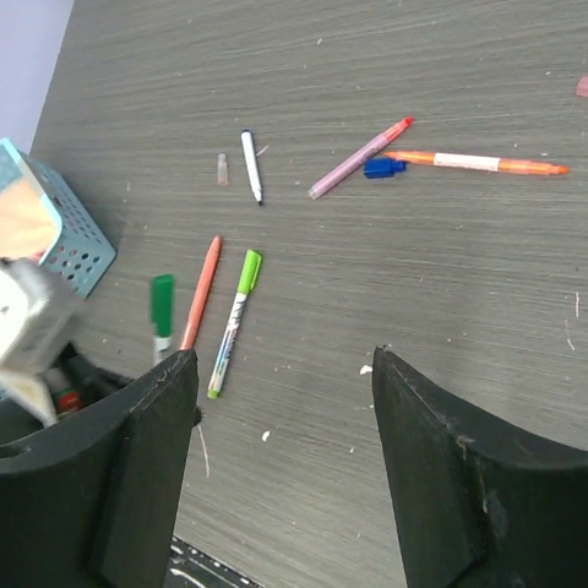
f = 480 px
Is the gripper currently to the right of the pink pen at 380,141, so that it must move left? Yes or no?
No.
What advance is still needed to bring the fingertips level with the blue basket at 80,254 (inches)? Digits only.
11.4
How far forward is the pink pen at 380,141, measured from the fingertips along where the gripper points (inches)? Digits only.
10.9
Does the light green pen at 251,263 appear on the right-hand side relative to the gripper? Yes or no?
No.
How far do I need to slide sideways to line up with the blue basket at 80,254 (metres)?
left: 0.223
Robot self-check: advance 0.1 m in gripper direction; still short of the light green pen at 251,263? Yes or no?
Yes.
